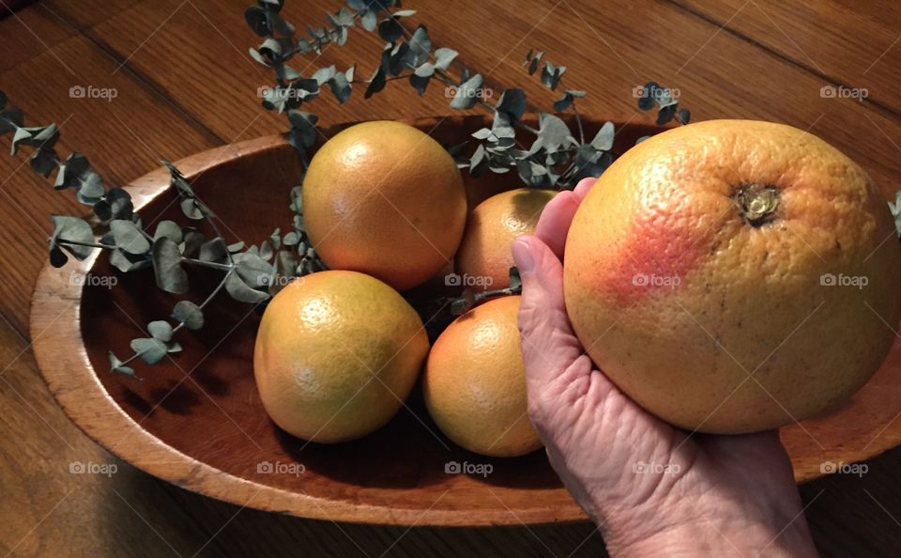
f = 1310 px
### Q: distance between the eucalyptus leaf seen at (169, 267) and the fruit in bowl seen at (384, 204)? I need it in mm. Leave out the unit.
119

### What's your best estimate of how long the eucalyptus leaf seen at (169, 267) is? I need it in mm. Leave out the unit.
30

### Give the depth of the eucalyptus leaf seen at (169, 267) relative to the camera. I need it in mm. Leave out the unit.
697

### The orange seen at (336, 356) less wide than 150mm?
Yep

